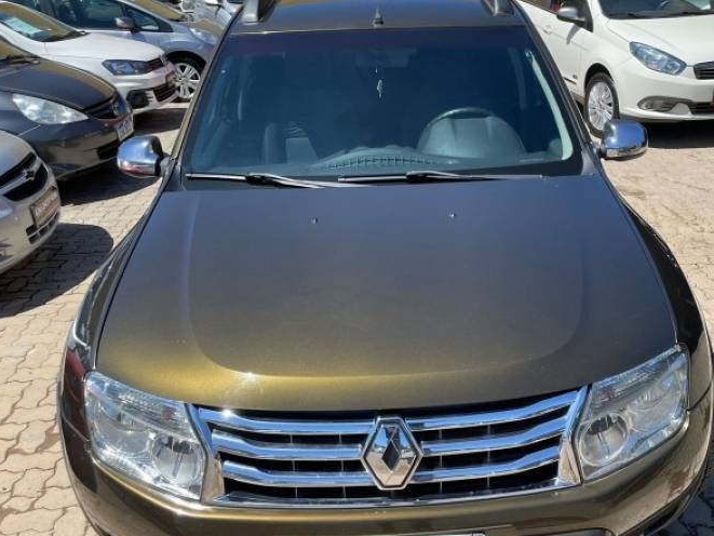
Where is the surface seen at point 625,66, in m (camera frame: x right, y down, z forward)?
(2.67, -2.00, 7.24)

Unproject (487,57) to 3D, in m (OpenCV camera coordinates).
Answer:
(0.57, -0.91, 3.20)

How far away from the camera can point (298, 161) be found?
2989 millimetres

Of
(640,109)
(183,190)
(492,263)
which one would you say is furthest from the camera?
(640,109)

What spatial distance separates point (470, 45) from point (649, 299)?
1.54 metres

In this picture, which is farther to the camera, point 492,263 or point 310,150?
point 310,150

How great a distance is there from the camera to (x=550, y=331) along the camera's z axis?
2.01 metres

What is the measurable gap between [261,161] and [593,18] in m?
6.07

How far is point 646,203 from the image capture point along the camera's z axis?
588 centimetres

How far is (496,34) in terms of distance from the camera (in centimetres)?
325

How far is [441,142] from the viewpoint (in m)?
3.00

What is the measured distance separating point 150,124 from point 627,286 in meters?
8.40

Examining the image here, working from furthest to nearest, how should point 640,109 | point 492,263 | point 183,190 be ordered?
point 640,109 → point 183,190 → point 492,263

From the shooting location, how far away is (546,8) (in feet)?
29.4

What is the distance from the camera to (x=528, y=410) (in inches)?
74.0

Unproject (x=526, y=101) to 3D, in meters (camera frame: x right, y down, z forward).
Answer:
(0.72, -0.71, 3.11)

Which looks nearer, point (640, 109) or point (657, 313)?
point (657, 313)

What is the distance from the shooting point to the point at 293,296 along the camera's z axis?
223cm

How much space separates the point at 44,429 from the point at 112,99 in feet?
14.6

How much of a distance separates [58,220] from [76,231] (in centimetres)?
56

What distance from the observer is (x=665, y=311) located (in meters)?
2.13

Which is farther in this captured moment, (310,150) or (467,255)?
(310,150)

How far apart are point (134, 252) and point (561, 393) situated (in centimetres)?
150
